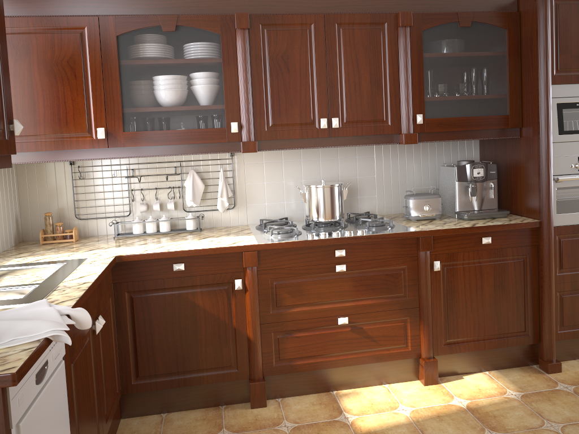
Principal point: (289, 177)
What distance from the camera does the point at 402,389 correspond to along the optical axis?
257 centimetres

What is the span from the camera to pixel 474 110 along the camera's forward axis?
272 cm

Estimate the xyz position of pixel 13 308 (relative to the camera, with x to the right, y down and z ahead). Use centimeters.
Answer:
(-81, 39, 147)

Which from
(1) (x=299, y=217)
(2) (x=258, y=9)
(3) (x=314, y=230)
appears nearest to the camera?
(2) (x=258, y=9)

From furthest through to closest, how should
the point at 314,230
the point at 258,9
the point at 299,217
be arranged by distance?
the point at 299,217 > the point at 314,230 > the point at 258,9

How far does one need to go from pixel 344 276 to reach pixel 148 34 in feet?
5.04

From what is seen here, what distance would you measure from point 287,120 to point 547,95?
52.9 inches

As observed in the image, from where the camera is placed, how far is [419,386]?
102 inches

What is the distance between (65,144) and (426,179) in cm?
211

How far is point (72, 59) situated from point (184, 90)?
54 cm

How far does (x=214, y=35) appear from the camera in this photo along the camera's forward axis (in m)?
2.48

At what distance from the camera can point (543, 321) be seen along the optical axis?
2673mm

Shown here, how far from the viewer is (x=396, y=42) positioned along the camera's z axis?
2.62 meters

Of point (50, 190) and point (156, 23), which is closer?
point (156, 23)

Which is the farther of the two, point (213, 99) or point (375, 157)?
point (375, 157)

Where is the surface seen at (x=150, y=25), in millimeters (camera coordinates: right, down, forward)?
(-675, -736, 2421)

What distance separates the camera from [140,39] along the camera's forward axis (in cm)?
242

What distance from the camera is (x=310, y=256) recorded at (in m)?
2.49

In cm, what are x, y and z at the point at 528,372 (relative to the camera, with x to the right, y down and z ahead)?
(128, 105, 268)

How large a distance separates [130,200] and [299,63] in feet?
4.15

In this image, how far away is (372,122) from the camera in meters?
2.64

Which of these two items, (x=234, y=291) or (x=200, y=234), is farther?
(x=200, y=234)

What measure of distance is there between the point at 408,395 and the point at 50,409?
68.6 inches
